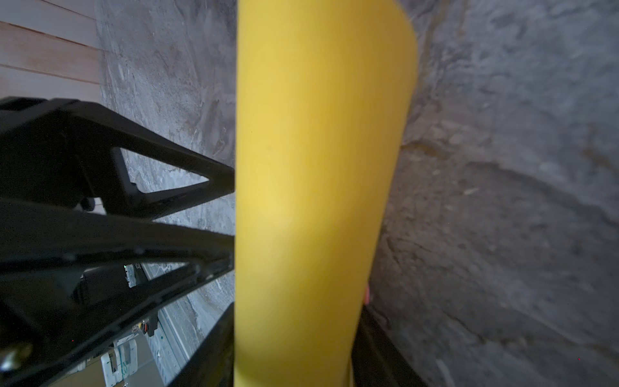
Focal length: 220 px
<question>Compute the depth difference, pixel (x=43, y=161) minus pixel (x=478, y=254). (in centimetres) Answer in a sentence.</question>
<answer>The distance from the camera to pixel (x=43, y=161) exceeds that to pixel (x=478, y=254) by 2.6 cm.</answer>
<question>Say the depth of pixel (x=488, y=91). (in centimetres) Answer in a sentence.</question>
<answer>Pixel (x=488, y=91) appears at a camera distance of 6.1 cm.</answer>
<question>If you measured from the camera, would pixel (x=184, y=308) or pixel (x=46, y=173) be closer? Answer in a sentence.</question>
<answer>Comparing pixel (x=184, y=308) and pixel (x=46, y=173), the smaller distance from the camera belongs to pixel (x=46, y=173).</answer>
<question>Find the distance between pixel (x=137, y=70) and the camera. (in centimetres) Answer in a sentence.</question>
<answer>From where the picture was taken, pixel (x=137, y=70) is about 26.1 cm away.</answer>
